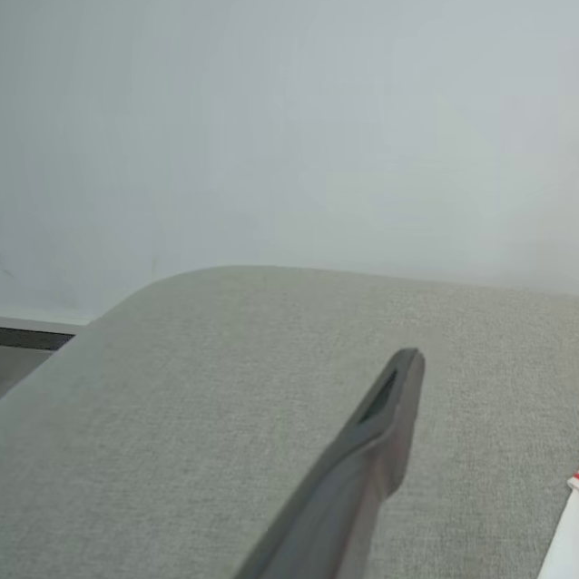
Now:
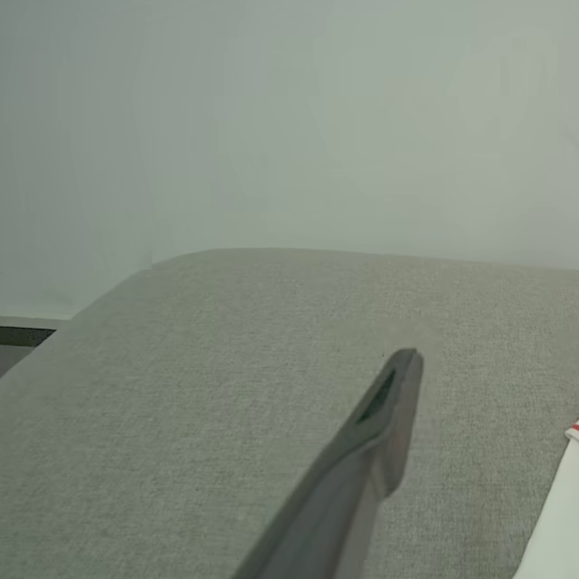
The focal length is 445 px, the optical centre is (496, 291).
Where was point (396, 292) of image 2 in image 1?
[400, 320]
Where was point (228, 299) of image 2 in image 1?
[232, 323]
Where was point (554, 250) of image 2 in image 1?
[560, 271]
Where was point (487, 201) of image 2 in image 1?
[495, 221]
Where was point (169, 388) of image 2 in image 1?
[169, 420]
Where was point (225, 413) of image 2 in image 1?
[224, 449]
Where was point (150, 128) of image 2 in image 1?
[162, 139]
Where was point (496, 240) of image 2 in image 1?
[503, 258]
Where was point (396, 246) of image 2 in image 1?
[402, 262]
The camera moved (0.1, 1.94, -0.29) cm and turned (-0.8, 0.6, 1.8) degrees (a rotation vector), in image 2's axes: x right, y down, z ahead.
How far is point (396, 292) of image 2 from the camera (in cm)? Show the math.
Same point in image 1: (400, 320)
Lens distortion: small
With the camera's turn undone = (400, 320) rotated by (0.8, -0.6, -1.8) degrees = (396, 317)
Parallax in y = 317 − 292 = 25 px
Pixels from centre = 317 − 291 = 26 px
Depth = (focal length × move down − pixels from centre × move ahead) / parallax = (445 × 1.94 − 26 × (-0.29)) / 25 = (863.3 − (-7.54)) / 25 = 870.84 / 25 = 34.8 cm
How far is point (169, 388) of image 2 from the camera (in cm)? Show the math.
Same point in image 1: (169, 420)
Lens distortion: too large to triangulate
Depth by eye ≈ 24.3 cm
